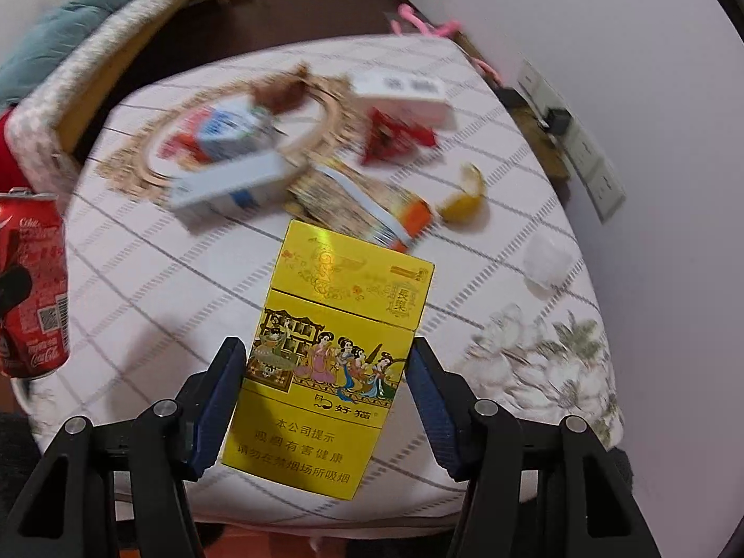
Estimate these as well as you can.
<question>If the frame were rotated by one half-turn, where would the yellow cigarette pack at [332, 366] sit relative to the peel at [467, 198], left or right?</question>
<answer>right</answer>
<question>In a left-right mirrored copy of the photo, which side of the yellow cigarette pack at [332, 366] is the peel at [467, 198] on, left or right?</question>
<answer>left</answer>
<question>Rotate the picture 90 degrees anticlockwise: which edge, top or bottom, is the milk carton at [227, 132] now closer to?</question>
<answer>bottom</answer>
